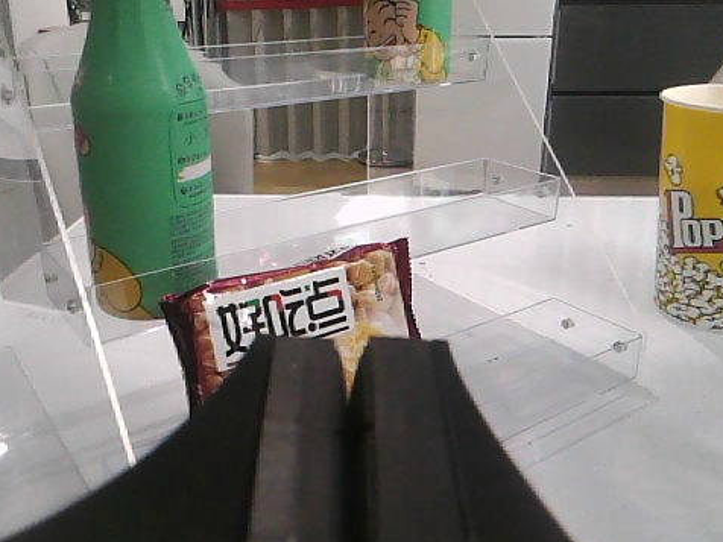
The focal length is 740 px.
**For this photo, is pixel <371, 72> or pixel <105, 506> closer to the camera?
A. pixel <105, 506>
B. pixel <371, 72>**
A

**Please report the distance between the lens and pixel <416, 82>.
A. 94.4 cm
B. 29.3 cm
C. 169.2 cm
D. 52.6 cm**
D

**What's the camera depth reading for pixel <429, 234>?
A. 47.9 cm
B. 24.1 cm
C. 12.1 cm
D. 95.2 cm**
A

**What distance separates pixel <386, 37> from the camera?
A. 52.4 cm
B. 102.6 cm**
A

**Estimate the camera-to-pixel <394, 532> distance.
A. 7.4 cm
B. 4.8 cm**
A

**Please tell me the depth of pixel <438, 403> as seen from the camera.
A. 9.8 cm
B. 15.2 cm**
A

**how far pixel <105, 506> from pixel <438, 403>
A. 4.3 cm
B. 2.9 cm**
A

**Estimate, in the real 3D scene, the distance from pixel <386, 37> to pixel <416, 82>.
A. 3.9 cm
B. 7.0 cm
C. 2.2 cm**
A

